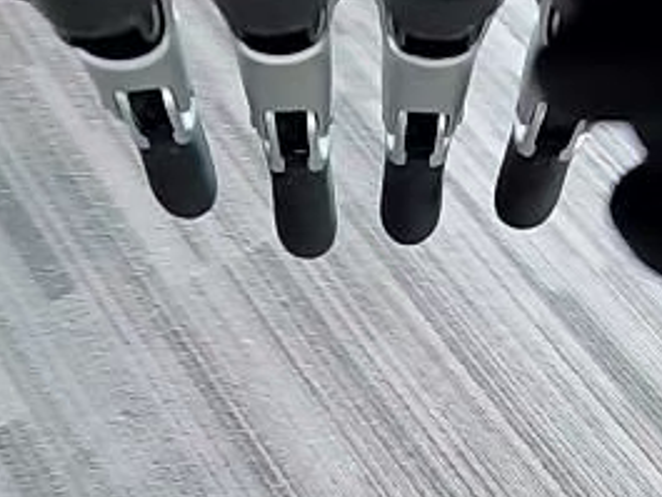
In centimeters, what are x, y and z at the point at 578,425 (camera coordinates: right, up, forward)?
(20.2, -14.5, 62.0)

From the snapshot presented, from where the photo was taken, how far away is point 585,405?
630mm

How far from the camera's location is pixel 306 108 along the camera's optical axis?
0.161m

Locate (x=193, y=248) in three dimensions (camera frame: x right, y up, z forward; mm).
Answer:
(-121, -2, 699)

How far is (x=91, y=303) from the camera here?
0.662 metres

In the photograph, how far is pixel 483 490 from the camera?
1.928 feet

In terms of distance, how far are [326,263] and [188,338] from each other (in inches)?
5.45

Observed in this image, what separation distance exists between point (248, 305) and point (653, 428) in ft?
1.154

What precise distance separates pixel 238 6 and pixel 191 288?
56.2 centimetres

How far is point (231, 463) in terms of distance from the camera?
1.942 ft

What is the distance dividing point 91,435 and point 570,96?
588 millimetres

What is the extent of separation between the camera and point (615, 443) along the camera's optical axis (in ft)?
2.011

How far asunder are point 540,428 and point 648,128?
589mm

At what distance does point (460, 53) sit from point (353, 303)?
0.532m

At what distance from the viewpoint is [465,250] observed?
0.711 meters

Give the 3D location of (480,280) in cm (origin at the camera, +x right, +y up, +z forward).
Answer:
(13.3, -3.0, 69.4)

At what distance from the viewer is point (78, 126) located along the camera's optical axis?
2.502 ft

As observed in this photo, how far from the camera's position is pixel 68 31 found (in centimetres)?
11.3
